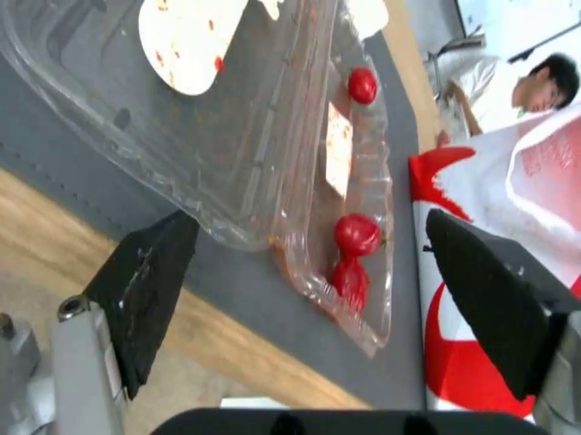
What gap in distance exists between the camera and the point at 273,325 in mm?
151

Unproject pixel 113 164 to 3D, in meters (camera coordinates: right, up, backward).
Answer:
(-0.062, 0.015, -0.103)

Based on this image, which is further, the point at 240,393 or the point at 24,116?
the point at 240,393

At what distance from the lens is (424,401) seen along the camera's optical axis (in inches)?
11.65

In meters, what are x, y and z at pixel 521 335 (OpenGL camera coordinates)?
(0.064, -0.024, -0.080)

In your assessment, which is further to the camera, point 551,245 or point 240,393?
point 551,245

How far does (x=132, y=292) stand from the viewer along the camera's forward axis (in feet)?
0.254

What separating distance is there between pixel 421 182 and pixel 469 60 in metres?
2.038

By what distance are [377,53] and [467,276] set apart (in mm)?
356

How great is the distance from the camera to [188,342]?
0.374 ft

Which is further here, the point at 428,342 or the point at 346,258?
the point at 428,342

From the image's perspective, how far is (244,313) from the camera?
0.138m

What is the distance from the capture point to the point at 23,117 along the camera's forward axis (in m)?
0.085

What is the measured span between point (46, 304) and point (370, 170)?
0.684 ft

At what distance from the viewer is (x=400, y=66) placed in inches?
20.03

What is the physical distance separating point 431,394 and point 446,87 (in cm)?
211.8

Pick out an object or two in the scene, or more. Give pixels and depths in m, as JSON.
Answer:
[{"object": "loose red scraps", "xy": [357, 236], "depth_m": 0.189}, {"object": "tray", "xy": [242, 139], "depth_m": 0.157}]

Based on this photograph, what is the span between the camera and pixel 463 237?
102mm
